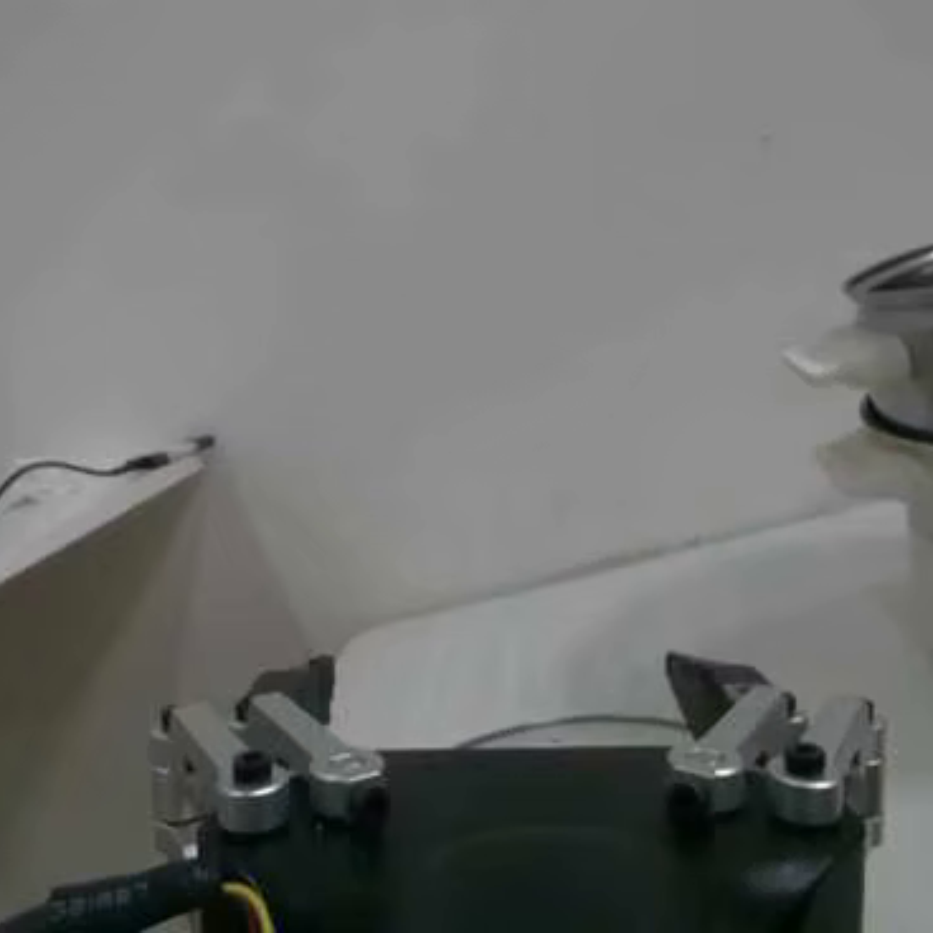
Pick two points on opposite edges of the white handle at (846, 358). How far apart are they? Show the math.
Physical size ≈ 6.3 cm
Edges: (784, 358), (908, 358)
Size in the image = 908 − 784 = 124 px
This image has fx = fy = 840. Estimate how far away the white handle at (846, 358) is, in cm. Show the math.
Depth = focal length × physical size / size in the image = 840 × 6.3 / 124 = 42.7 cm
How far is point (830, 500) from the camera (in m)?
0.737
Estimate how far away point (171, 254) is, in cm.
76.3
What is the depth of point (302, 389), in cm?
77.6
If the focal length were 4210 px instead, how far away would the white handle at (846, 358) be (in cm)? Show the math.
Depth = focal length × physical size / size in the image = 4210 × 6.3 / 124 = 213.9 cm
